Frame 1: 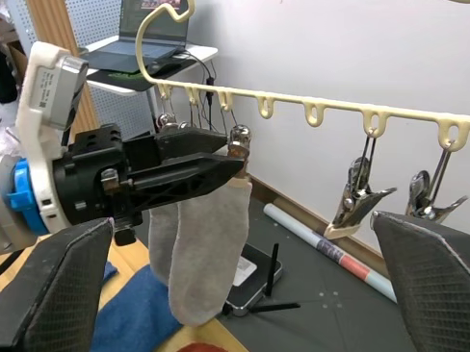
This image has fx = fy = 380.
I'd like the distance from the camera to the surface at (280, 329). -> 100.1 centimetres
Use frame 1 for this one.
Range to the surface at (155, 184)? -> 20.7 centimetres
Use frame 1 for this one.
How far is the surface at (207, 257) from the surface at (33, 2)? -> 38.0 centimetres
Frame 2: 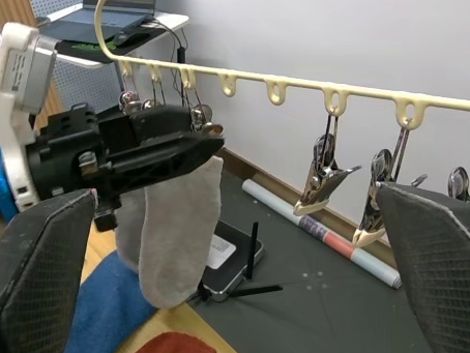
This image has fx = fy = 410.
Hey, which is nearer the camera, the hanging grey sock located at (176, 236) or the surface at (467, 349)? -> the surface at (467, 349)
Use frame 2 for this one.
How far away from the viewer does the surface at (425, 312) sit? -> 8.8 centimetres
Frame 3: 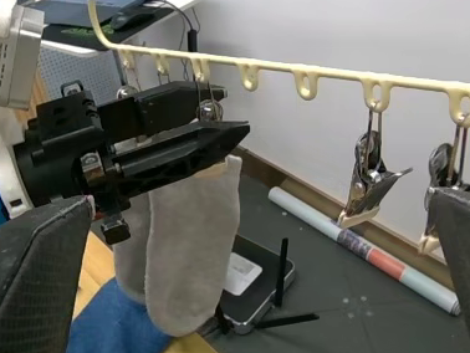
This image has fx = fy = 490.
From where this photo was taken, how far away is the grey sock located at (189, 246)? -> 36.5 centimetres
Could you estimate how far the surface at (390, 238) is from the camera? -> 119.3 centimetres
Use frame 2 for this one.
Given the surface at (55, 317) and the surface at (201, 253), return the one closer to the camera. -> the surface at (55, 317)
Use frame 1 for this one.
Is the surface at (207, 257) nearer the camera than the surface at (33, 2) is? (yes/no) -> yes
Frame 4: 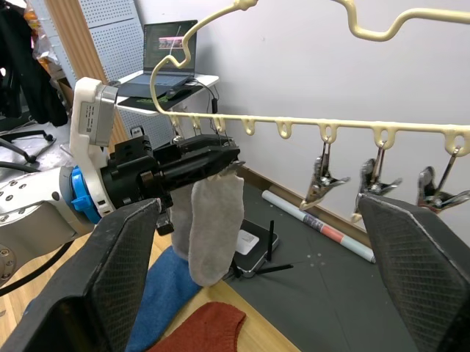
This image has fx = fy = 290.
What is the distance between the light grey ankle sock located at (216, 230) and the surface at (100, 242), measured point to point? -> 29.4 centimetres
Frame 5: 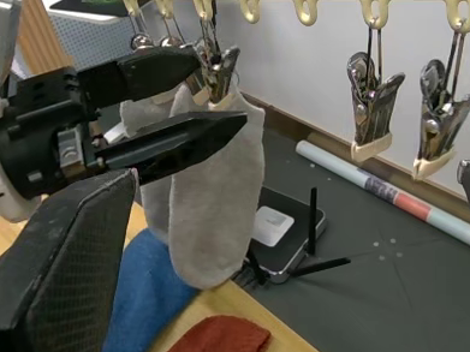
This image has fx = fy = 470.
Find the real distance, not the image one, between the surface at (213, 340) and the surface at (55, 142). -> 21.4 centimetres
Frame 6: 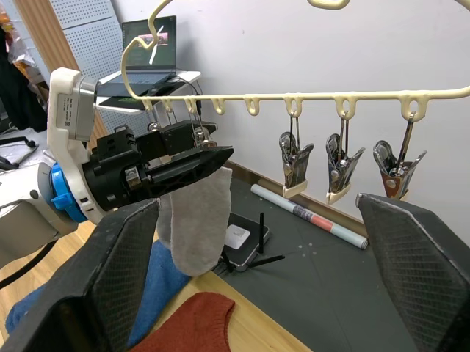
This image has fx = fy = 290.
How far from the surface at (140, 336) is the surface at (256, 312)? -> 13.7 centimetres
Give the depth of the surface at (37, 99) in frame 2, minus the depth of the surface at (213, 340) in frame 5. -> -16.1 centimetres
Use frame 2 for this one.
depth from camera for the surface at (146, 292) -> 36.9 centimetres
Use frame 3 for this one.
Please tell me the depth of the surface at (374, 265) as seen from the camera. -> 117.6 centimetres
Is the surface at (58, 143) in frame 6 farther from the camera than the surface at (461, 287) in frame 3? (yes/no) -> yes
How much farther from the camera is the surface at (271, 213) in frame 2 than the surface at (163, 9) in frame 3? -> 18.8 centimetres
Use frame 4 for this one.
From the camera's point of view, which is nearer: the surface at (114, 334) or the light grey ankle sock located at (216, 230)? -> the surface at (114, 334)
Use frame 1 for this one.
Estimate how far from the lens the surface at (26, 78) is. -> 18.5 centimetres
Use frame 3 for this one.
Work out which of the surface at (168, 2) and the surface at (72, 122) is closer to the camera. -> the surface at (72, 122)
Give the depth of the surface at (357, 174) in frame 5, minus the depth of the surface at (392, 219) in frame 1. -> 112.8 centimetres
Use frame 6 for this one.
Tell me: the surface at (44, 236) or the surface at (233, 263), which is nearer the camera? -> the surface at (44, 236)
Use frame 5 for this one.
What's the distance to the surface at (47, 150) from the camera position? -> 20.7 centimetres
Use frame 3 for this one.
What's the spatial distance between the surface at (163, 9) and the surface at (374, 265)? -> 78.0 centimetres
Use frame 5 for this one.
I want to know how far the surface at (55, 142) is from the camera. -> 21.0 centimetres
